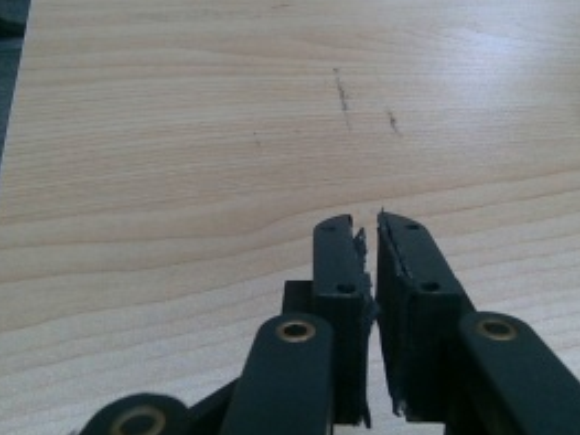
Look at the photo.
more distant of the spot at (501, 250) / the spot at (428, 58): The spot at (428, 58).
distance camera to the spot at (387, 135): 21.5 centimetres.
the spot at (93, 111) or the spot at (164, 323) in front: The spot at (164, 323).
depth reading for the spot at (307, 73): 23.6 centimetres.
Distance (the spot at (428, 58), the spot at (501, 250)): 11.4 centimetres.
depth to the spot at (380, 166): 20.6 centimetres.
point-to-point distance the spot at (164, 323)–the spot at (93, 111): 10.9 centimetres.
